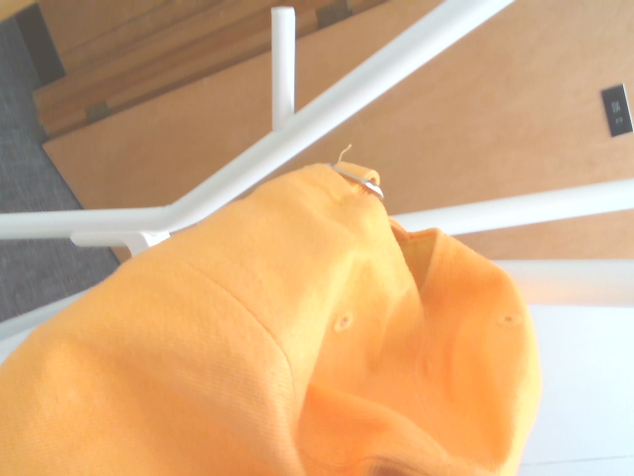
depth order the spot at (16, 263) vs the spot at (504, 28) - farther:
spot at (16, 263)
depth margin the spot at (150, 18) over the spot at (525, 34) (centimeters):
38
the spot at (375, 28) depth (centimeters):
153
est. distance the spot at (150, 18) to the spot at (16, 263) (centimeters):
85
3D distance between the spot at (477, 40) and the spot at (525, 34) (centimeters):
11
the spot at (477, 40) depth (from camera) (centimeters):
148
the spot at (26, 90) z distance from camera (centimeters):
204
